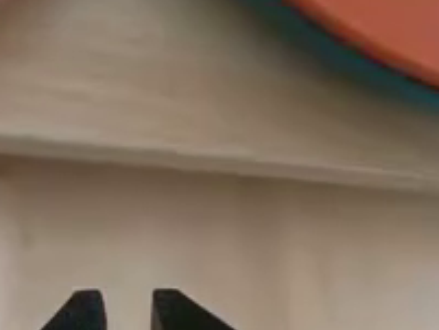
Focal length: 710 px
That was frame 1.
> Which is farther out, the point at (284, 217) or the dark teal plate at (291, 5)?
point at (284, 217)
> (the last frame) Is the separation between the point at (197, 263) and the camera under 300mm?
yes
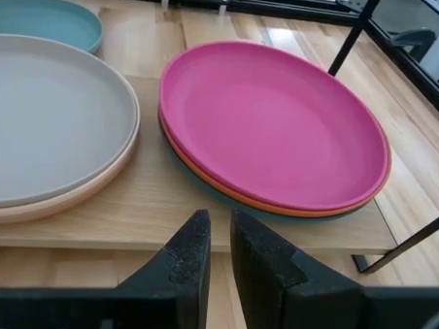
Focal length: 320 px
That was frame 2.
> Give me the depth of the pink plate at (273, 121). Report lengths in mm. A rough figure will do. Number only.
298
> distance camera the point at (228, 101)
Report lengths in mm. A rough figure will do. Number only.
298
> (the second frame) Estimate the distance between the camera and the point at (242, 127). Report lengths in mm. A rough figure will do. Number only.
283
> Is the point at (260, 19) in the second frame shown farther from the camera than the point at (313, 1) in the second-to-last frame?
yes
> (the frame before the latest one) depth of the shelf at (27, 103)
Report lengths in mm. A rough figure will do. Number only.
192
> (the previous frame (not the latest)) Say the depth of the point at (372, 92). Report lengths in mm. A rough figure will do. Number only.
230
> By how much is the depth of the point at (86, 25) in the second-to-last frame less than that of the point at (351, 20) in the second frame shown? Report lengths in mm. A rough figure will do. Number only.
459
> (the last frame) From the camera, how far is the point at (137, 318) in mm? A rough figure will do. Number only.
35
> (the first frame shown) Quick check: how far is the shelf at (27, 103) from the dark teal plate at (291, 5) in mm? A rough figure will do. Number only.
74
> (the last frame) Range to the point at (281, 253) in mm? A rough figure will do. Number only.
75
